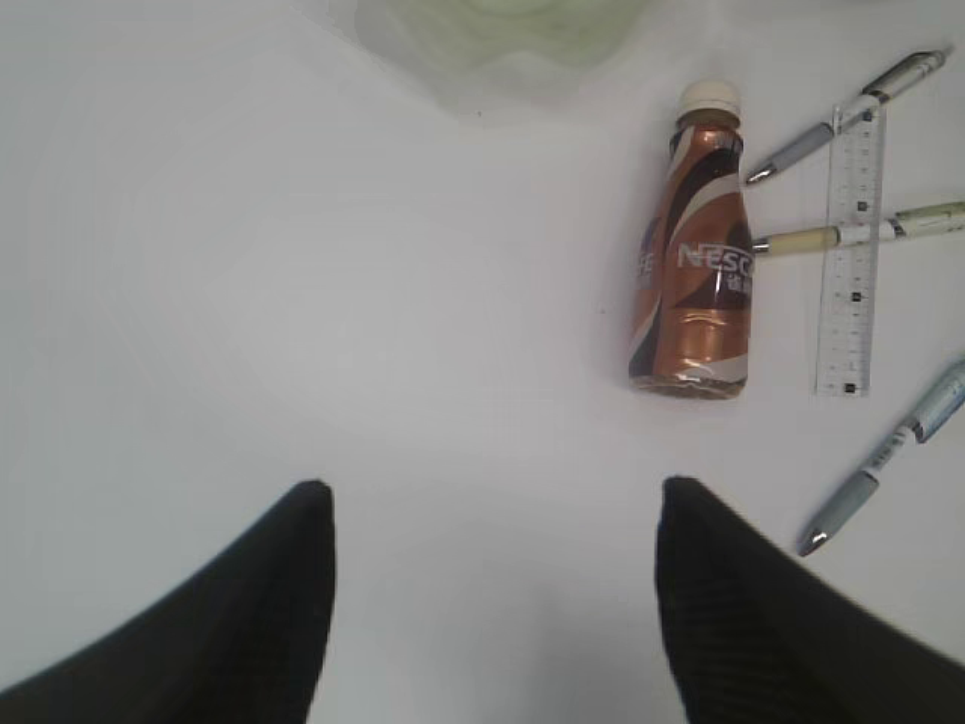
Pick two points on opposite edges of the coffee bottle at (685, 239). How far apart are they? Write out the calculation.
Real size ≈ 5.2 cm
Edge pixels: (645, 236), (753, 244)
Apparent size = sqrt((753 - 645)^2 + (244 - 236)^2) = 108 px
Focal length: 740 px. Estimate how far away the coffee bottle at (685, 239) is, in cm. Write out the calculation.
Depth = focal length * real size / apparent size = 740 * 5.2 / 108 = 35.6 cm
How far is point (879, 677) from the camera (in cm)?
6.8
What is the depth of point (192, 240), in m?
0.413
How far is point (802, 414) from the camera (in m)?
0.400
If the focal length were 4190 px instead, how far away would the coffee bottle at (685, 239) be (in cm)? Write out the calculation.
Depth = focal length * real size / apparent size = 4190 * 5.2 / 108 = 201.7 cm
